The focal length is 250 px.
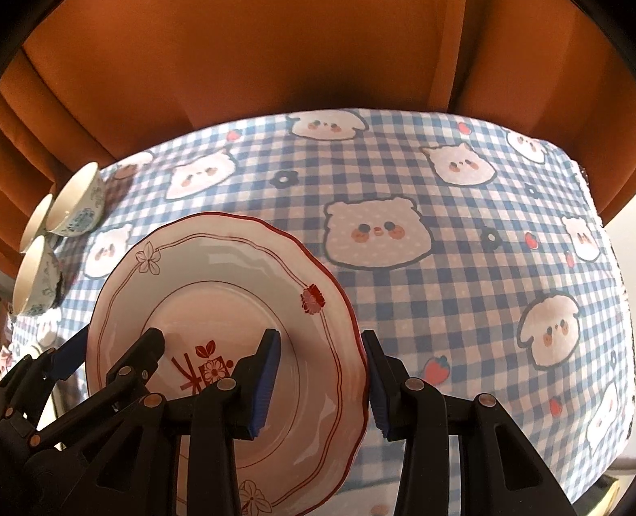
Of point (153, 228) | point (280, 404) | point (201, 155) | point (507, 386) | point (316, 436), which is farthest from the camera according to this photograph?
point (201, 155)

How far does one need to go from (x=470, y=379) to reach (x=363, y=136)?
29.4cm

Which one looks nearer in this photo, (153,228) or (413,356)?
(413,356)

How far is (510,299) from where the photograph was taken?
0.181 metres

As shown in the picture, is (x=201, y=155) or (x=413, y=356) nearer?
(x=413, y=356)

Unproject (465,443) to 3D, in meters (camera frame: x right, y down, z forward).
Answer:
(0.050, 0.061, 0.055)

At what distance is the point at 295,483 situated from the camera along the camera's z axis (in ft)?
0.252

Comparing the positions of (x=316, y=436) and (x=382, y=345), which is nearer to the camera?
(x=316, y=436)

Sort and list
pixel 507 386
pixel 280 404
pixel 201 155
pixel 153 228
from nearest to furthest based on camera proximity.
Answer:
1. pixel 280 404
2. pixel 507 386
3. pixel 153 228
4. pixel 201 155

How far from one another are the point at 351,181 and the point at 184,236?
18.0 cm

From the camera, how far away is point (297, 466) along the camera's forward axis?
0.083m

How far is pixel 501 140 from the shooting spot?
27.8 centimetres

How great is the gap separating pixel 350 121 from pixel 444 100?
0.152 metres

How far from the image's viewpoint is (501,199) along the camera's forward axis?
0.236 m

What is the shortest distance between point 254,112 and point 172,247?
11.35 inches

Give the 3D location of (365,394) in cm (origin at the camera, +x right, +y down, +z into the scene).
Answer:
(1.9, 5.4, 8.7)

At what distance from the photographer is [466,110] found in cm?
29.0

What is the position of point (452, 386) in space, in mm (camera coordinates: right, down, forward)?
(105, 98, 154)

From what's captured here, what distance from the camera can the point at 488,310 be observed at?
0.179 m

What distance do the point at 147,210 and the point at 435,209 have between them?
0.341 meters

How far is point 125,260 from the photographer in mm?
129

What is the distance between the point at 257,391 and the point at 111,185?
0.449 meters

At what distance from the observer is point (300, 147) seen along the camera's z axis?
0.287 meters
